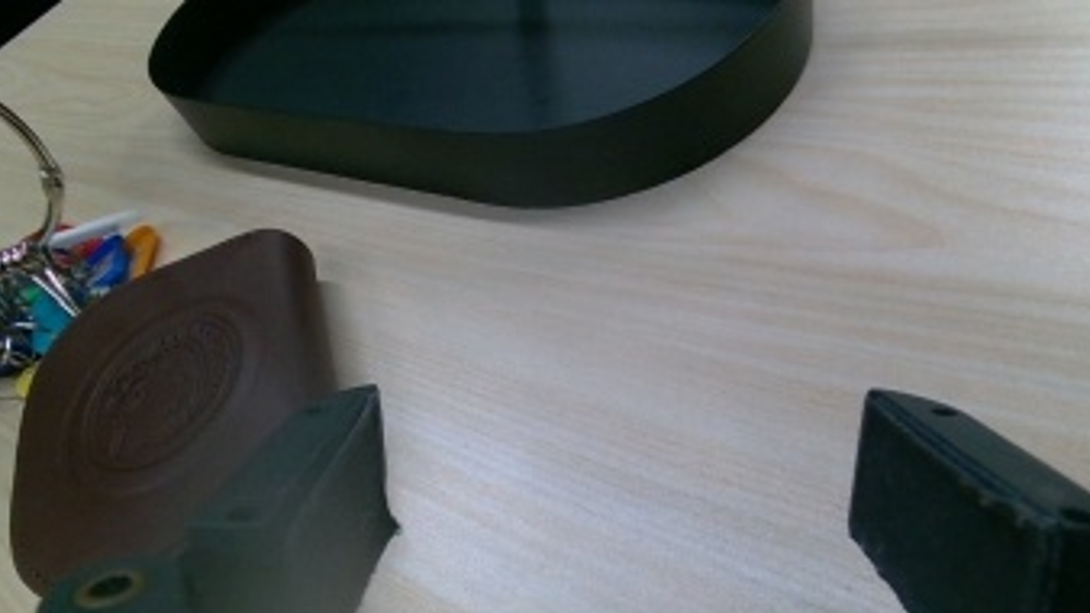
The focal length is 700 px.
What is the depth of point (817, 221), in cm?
18.7
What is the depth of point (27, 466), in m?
0.182
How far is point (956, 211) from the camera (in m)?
0.176
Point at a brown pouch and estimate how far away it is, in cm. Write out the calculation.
Location: (188, 362)
Edges: (13, 550), (308, 248)
Apparent size = sqrt((308 - 13)^2 + (550 - 248)^2) = 422 px
Real size ≈ 11.0 cm
Depth = focal length * real size / apparent size = 700 * 11.0 / 422 = 18.2 cm
